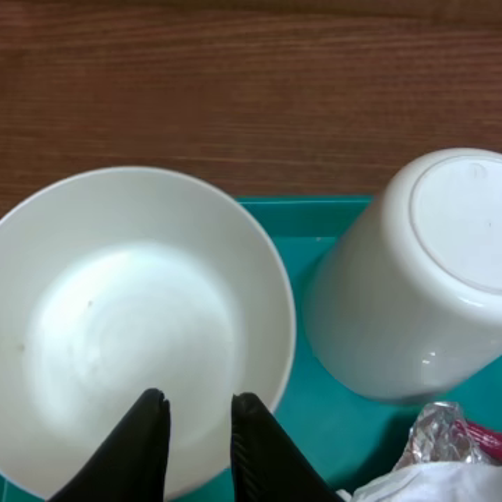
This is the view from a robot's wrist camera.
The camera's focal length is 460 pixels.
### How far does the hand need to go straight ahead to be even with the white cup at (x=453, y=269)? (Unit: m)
about 0.037 metres

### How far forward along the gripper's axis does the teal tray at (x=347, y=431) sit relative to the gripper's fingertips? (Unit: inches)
about 2.5 inches

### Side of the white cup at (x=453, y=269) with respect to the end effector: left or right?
right

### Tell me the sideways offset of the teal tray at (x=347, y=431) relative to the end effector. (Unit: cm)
right: 6.0 centimetres

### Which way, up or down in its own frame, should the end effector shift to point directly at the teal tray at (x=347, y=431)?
down

